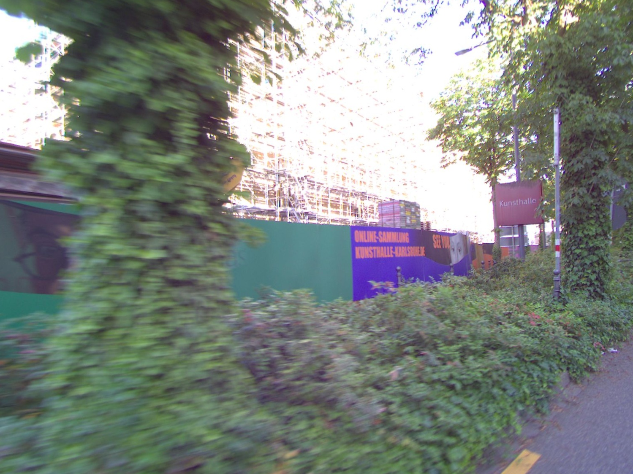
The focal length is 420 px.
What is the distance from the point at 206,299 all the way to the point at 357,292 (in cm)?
348

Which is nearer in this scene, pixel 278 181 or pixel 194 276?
pixel 194 276

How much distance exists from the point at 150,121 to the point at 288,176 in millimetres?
20574

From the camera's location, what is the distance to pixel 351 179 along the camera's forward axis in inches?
1102

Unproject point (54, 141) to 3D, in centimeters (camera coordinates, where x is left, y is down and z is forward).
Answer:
(130, -46, 213)

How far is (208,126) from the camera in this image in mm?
2370

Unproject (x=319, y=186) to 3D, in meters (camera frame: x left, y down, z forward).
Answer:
(-0.19, -3.08, 26.43)

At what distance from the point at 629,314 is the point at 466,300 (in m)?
3.27

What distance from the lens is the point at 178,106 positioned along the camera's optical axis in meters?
2.11

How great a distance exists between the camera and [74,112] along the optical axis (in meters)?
1.97

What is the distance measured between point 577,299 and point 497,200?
7461 mm

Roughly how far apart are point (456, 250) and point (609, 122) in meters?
5.45

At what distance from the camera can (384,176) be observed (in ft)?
118

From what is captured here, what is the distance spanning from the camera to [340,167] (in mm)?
28395

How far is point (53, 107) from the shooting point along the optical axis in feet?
6.22

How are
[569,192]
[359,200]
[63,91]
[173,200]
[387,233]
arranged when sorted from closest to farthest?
[63,91] → [173,200] → [569,192] → [387,233] → [359,200]

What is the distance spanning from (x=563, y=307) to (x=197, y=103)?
21.0 feet

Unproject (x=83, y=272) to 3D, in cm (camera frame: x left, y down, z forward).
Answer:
(106, 16, 195)

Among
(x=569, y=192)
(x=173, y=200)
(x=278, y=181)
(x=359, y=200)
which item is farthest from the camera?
(x=359, y=200)

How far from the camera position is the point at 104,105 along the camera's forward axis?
1984mm

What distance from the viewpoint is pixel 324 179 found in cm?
2567

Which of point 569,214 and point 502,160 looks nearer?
point 569,214
